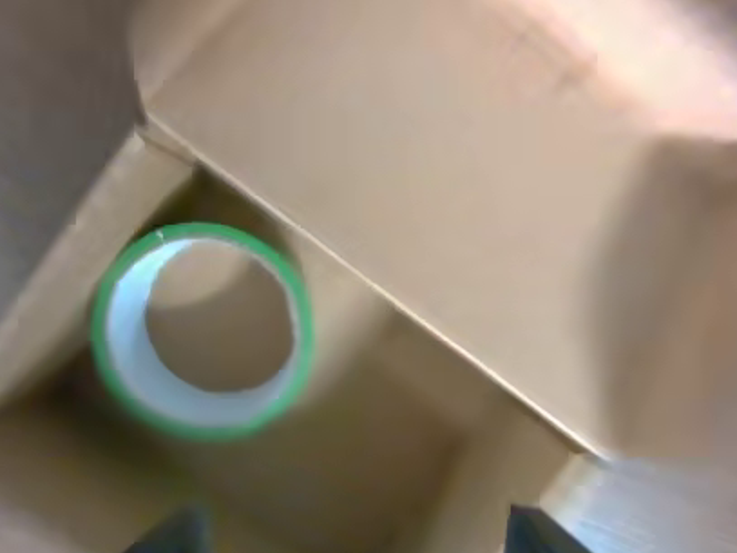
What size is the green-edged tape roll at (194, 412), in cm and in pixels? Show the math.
Real size ≈ 9.5 cm
Opposite edges: (91, 331), (312, 331)
Size in the image = 312 - 91 = 221 px
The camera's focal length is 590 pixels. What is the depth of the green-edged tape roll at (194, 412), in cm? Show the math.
Depth = focal length × real size / size in the image = 590 × 9.5 / 221 = 25.4 cm
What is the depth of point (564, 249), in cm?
23.0
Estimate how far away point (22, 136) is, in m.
0.284
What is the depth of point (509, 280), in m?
0.221
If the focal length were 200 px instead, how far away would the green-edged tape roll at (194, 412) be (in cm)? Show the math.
Depth = focal length × real size / size in the image = 200 × 9.5 / 221 = 8.6 cm
